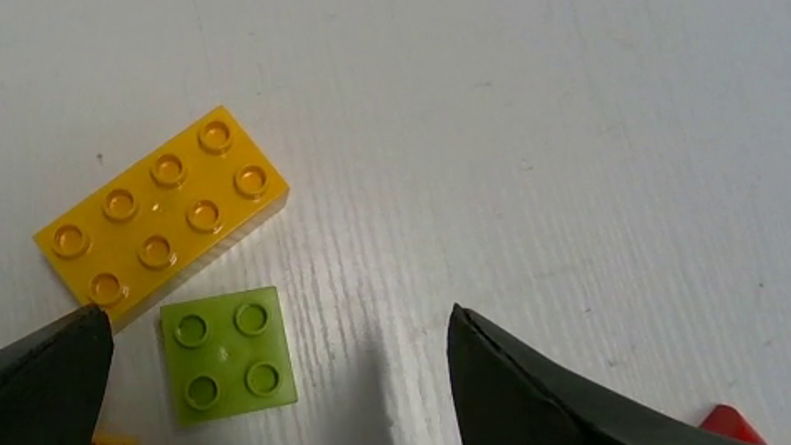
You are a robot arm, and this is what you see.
**In the camera's frame, what displacement brings the yellow brick at [164, 224] to where the green brick at [230, 355] is? Give left/right, up/down and forward/back. (Unit: m) Positive means left and down and forward.**
(-0.018, +0.034, -0.005)

**Is the green brick at [230, 355] less than 0.045 m wide? (yes/no)**
yes

